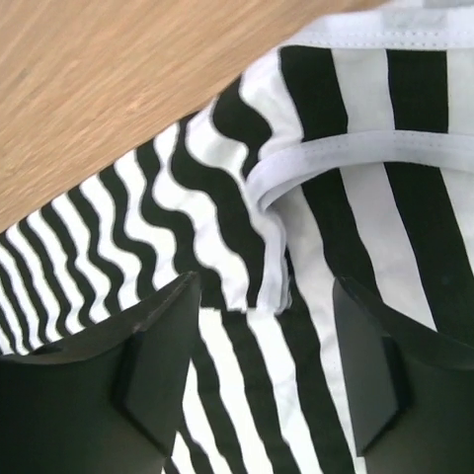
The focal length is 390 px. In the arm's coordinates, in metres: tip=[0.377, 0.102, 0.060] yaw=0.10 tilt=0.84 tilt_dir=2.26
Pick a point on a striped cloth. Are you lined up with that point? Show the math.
Striped cloth: pixel (378, 153)
Where the gripper would land if lowered vertically: (313, 258)
Error right in the image ≈ 0.029 m
Error up in the image ≈ 0.050 m
Image right, in the arm's axes = (cos(yaw), sin(yaw)) = (cos(0.10), sin(0.10)) = (0.995, 0.100)
Image up, in the arm's axes = (-sin(yaw), cos(yaw)) = (-0.100, 0.995)
Move = error right * image right + error up * image up = 0.029 * (0.995, 0.100) + 0.050 * (-0.100, 0.995) = (0.024, 0.053) m
Goal = tip + move = (0.377, 0.102) + (0.024, 0.053) = (0.401, 0.155) m
Length of the move = sqrt(0.024^2 + 0.053^2) = 0.058 m
Lined up (within 0.02 m)? 0.058 >= 0.02, so no
